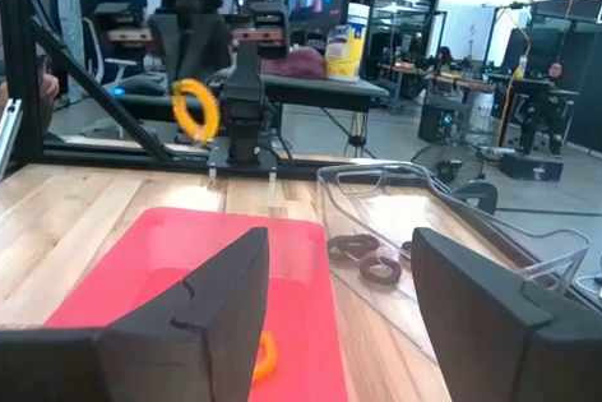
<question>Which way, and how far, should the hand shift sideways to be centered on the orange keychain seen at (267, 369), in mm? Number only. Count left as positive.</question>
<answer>41</answer>
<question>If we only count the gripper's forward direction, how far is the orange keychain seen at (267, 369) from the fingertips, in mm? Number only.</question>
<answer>156</answer>
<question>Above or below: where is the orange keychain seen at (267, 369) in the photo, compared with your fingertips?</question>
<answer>below</answer>
